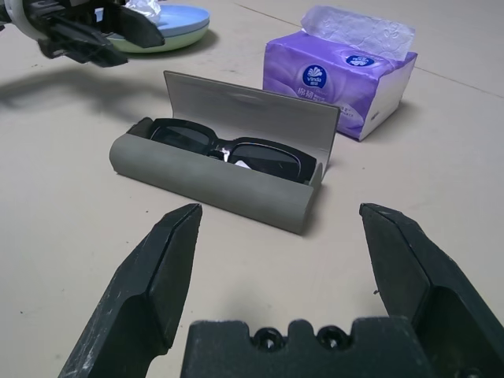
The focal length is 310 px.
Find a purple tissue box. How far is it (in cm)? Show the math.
Position in the image: (309, 67)
Endpoints: (263, 72), (400, 99)
Size in the image = sqrt((400 - 263)^2 + (99 - 72)^2) = 140 px
Physical size: about 14.0 cm
Distance from the camera = focal length * physical size / size in the image = 310 * 14.0 / 140 = 31.0 cm
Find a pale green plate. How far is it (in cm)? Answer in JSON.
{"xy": [176, 42], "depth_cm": 43.2}
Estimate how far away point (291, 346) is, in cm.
5.9
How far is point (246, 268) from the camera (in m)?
0.184
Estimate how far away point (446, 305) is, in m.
0.077
